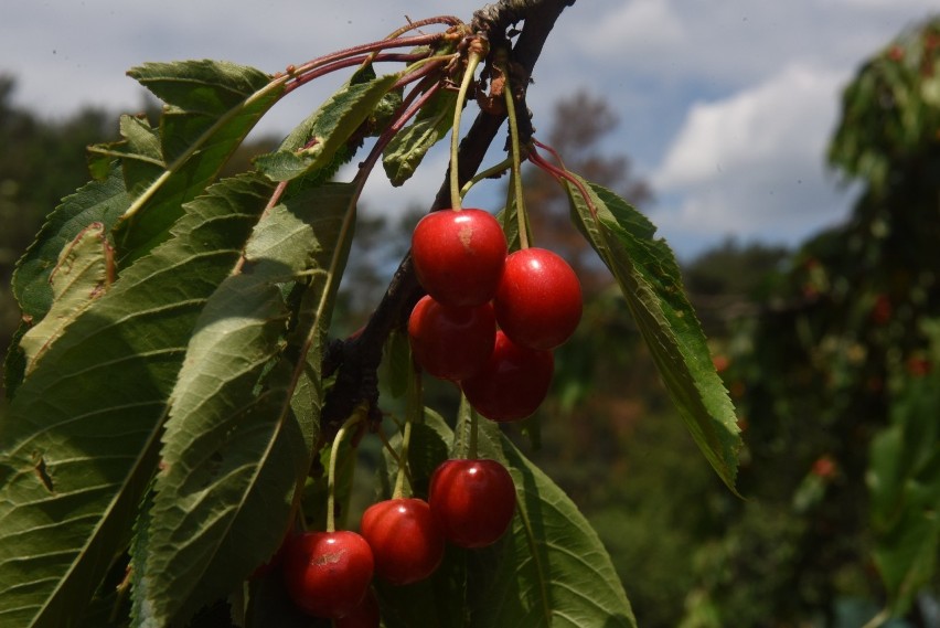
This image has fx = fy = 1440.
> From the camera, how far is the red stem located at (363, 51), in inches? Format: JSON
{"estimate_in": 12.6}
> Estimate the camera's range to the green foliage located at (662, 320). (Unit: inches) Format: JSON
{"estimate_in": 11.1}
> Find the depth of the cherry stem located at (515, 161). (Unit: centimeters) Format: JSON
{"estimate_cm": 30.1}
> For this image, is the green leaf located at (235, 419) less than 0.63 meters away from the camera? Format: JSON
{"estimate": true}
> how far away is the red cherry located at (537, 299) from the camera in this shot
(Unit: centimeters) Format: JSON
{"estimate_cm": 28.7}
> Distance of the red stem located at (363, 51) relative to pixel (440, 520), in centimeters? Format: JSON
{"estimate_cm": 10.5}
